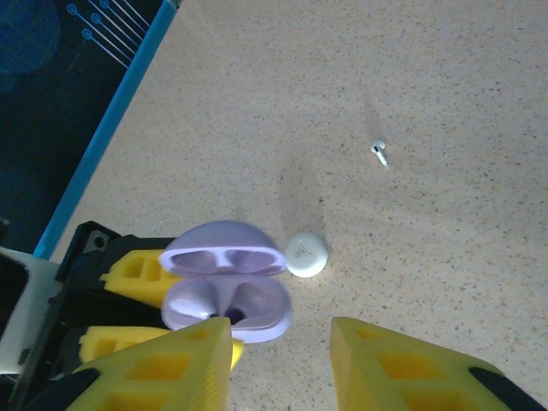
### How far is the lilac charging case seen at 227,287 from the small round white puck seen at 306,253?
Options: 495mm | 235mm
235mm

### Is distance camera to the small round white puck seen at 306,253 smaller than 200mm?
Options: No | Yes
No

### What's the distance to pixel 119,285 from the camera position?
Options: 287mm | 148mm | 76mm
148mm

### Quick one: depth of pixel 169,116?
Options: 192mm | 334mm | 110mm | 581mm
581mm

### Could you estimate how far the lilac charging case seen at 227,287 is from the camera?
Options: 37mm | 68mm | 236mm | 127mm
127mm

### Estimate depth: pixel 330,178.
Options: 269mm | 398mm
398mm

